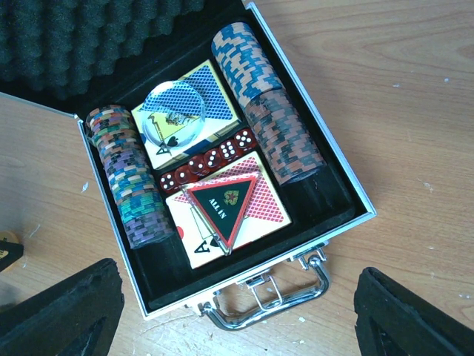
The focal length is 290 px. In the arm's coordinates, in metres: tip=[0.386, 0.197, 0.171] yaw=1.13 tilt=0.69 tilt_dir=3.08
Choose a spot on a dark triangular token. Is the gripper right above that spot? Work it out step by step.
Dark triangular token: pixel (221, 200)
Going straight down, the gripper lands at: (291, 246)
Gap right in the picture: about -0.056 m
Gap up in the picture: about 0.034 m
Picture right, in the arm's axes = (cos(yaw), sin(yaw)) = (cos(1.13), sin(1.13)) = (0.427, 0.904)
Picture up, in the arm's axes = (-sin(yaw), cos(yaw)) = (-0.904, 0.427)
Move = gap right * picture right + gap up * picture up = -0.056 * (0.427, 0.904) + 0.034 * (-0.904, 0.427) = (-0.055, -0.036) m
New position = tip + move = (0.386, 0.197) + (-0.055, -0.036) = (0.331, 0.161) m
Distance to move = sqrt((-0.055)^2 + (-0.036)^2) = 0.066 m
Lined up (within 0.02 m)? 0.066 >= 0.02, so no
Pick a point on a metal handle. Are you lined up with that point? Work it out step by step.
Metal handle: pixel (227, 322)
Going straight down, the gripper lands at: (291, 246)
Gap right in the picture: about -0.058 m
Gap up in the picture: about -0.066 m
Picture right, in the arm's axes = (cos(yaw), sin(yaw)) = (cos(1.13), sin(1.13)) = (0.427, 0.904)
Picture up, in the arm's axes = (-sin(yaw), cos(yaw)) = (-0.904, 0.427)
Move = gap right * picture right + gap up * picture up = -0.058 * (0.427, 0.904) + (-0.066) * (-0.904, 0.427) = (0.035, -0.081) m
New position = tip + move = (0.386, 0.197) + (0.035, -0.081) = (0.421, 0.116) m
Distance to move = sqrt(0.035^2 + (-0.081)^2) = 0.088 m
Lined up (within 0.02 m)? 0.088 >= 0.02, so no
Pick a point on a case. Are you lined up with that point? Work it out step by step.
Case: pixel (328, 203)
Going straight down, the gripper lands at: (291, 246)
Gap right in the picture: about 0.026 m
Gap up in the picture: about 0.031 m
Picture right, in the arm's axes = (cos(yaw), sin(yaw)) = (cos(1.13), sin(1.13)) = (0.427, 0.904)
Picture up, in the arm's axes = (-sin(yaw), cos(yaw)) = (-0.904, 0.427)
Move = gap right * picture right + gap up * picture up = 0.026 * (0.427, 0.904) + 0.031 * (-0.904, 0.427) = (-0.017, 0.037) m
New position = tip + move = (0.386, 0.197) + (-0.017, 0.037) = (0.369, 0.234) m
Distance to move = sqrt((-0.017)^2 + 0.037^2) = 0.041 m
Lined up (within 0.02 m)? 0.041 >= 0.02, so no
